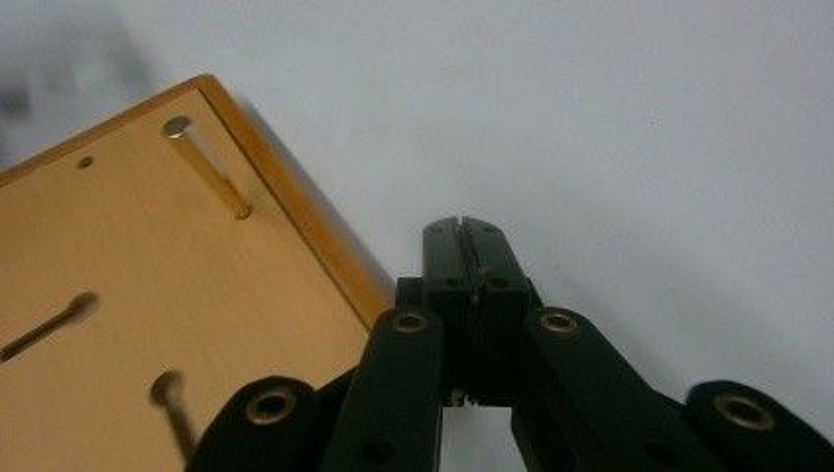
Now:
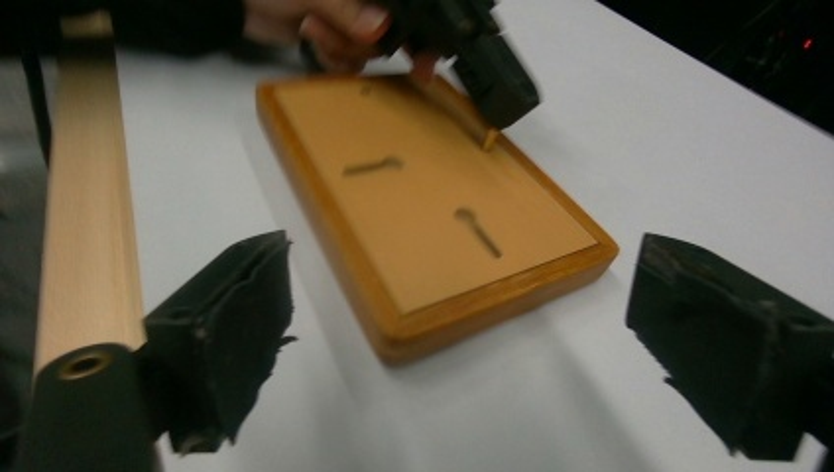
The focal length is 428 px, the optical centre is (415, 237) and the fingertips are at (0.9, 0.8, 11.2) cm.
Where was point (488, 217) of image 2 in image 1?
[203, 376]
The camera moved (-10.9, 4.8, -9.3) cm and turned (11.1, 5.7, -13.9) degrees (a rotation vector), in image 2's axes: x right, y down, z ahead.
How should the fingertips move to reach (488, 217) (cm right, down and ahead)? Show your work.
Match in image 1: (203, 376)
Lens distortion: small
Corrected for the turn = (203, 376) rotated by (-11.1, -5.7, 13.9) degrees = (85, 416)
Shift in x = 85 − 488 = -403 px
Pixels from centre = 85 − 415 = -330 px
Depth = (focal length × move right − pixels from centre × move ahead) ÷ shift = (428 × (-10.9) − (-330) × (-9.3)) ÷ (-403) = (-4665.2 − 3069) ÷ (-403) = -7734.2 ÷ (-403) = 19.2 cm
Right of the camera = (x − centre x) × depth ÷ focal length = (488 − 415) × 19.2 ÷ 428 = 3.3 cm
Down from the camera = (y − centre y) × depth ÷ focal length = (217 − 237) × 19.2 ÷ 428 = -0.9 cm
Offset = (right, down, depth) − fingertips = (3.3, -0.9, 19.2) − (0.9, 0.8, 11.2) = (2.4, -1.7, 8.0) cm
Between the fingers? no
